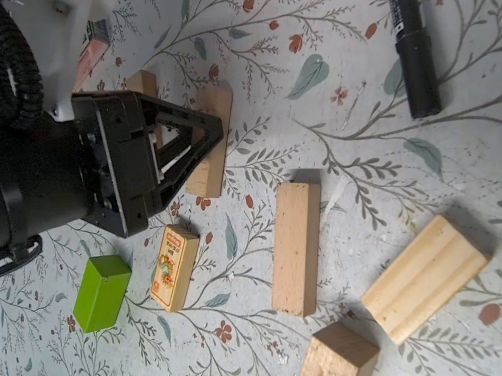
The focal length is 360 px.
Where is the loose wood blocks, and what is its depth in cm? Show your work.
Pixel: (295, 249)
Edge pixels: (274, 241), (319, 243)
Apparent size = √((319 − 274)² + (243 − 241)²) = 45 px
Actual size ≈ 2.8 cm
Distance from the camera = focal length × actual size / apparent size = 360 × 2.8 / 45 = 22.4 cm
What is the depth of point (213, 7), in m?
0.288
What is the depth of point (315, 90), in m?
0.230
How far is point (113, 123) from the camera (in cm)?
17.7
